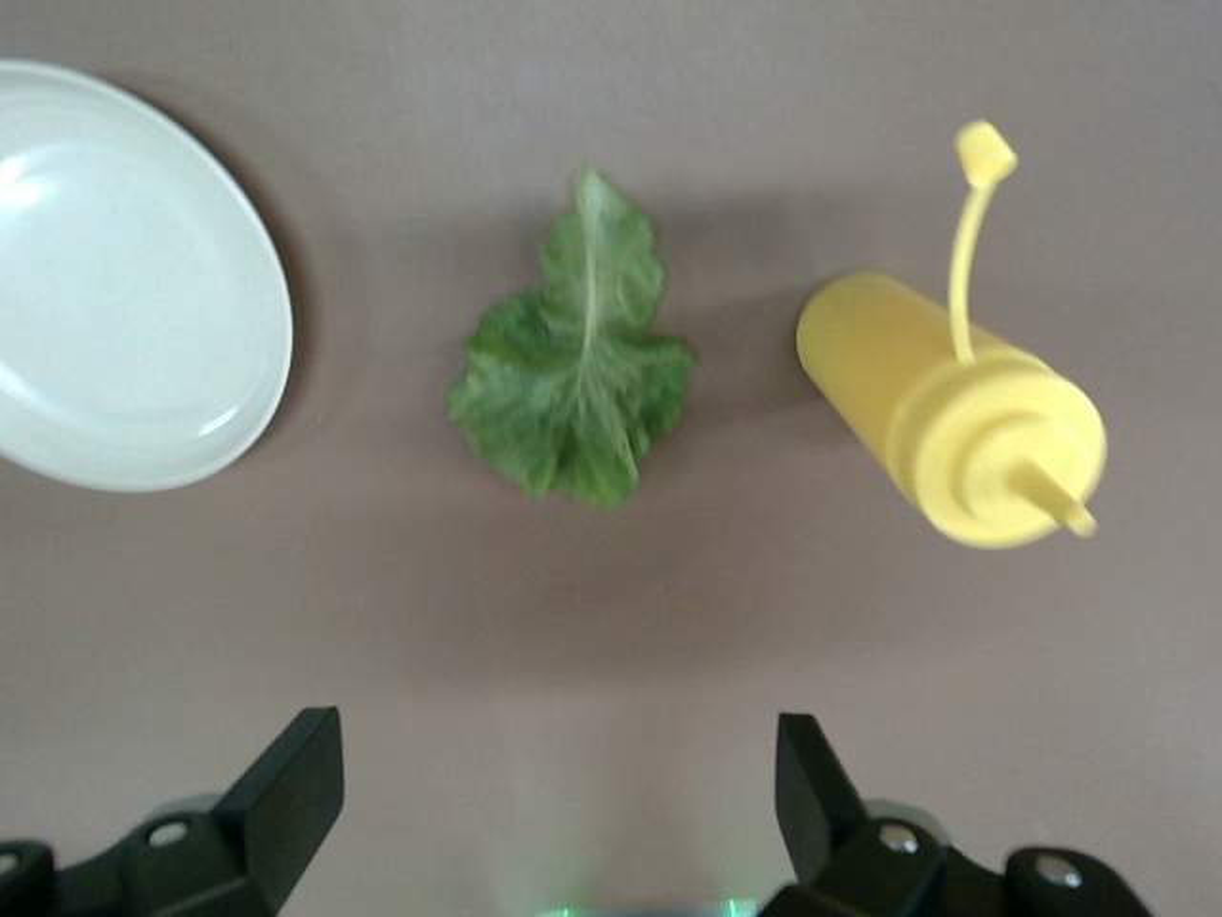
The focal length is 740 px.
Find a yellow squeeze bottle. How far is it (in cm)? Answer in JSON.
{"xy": [955, 421], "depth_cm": 23.2}
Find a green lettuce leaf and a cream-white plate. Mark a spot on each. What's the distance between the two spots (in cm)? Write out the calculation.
Green lettuce leaf: pixel (573, 384), depth ≈ 37.6 cm
Cream-white plate: pixel (115, 287), depth ≈ 36.4 cm
Gap in the image plane ≈ 23.2 cm
Depth gap = 37.6 - 36.4 = 1.2 cm
Straight-line distance = sqrt(gap in the image plane^2 + depth gap^2) = sqrt(23.2^2 + 1.2^2) = 23.2 cm
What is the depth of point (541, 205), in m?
0.357
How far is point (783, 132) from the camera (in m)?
0.344
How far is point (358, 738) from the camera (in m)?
0.498
